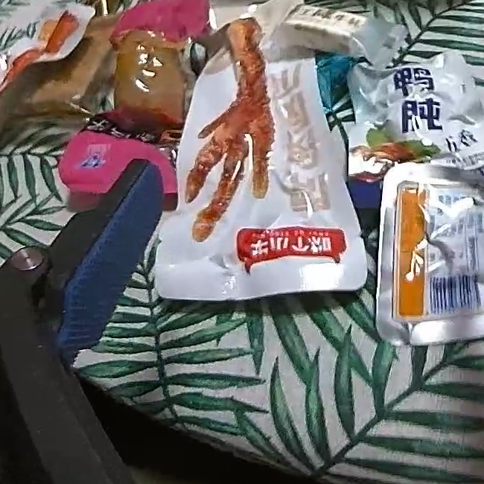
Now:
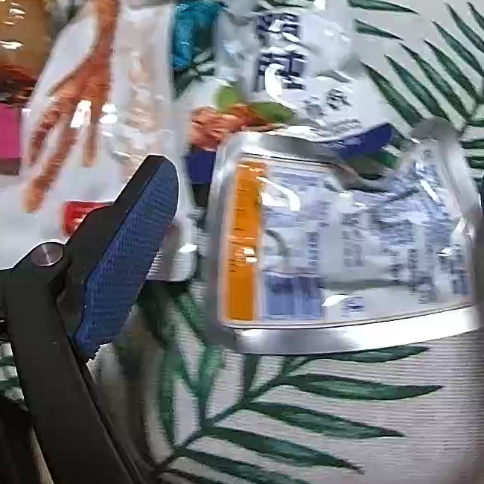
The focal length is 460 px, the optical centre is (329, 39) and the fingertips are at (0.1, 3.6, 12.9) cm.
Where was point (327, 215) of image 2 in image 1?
[482, 223]
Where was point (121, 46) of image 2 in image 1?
[272, 94]
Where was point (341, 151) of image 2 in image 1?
[482, 176]
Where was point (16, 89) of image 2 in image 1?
[158, 131]
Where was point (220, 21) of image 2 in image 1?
[354, 74]
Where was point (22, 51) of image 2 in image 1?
[164, 95]
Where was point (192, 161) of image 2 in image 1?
[353, 190]
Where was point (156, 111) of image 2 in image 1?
[313, 150]
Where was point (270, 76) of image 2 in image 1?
[416, 119]
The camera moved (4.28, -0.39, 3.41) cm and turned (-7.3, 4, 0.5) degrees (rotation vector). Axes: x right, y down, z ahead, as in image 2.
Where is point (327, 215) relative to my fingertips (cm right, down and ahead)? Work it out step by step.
Same point in image 1: (482, 223)
Lens distortion: too large to triangulate
Estimated depth ≈ 11.9 cm
Right of the camera ≈ 0.0 cm
Down from the camera ≈ 4.8 cm
Offset = (right, down, depth) - fingertips = (0.0, 4.8, 11.9) - (0.1, 3.6, 12.9) = (-0.1, 1.2, -1.0) cm
Is that point where the fingertips would close? yes
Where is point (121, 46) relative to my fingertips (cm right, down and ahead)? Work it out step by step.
Same point in image 1: (272, 94)
Lens distortion: too large to triangulate
Estimated depth ≈ 16.7 cm
Right of the camera ≈ -8.1 cm
Down from the camera ≈ 0.3 cm
Offset = (right, down, depth) - fingertips = (-8.1, 0.3, 16.7) - (0.1, 3.6, 12.9) = (-8.2, -3.3, 3.8) cm
Is that point where the fingertips would close? no
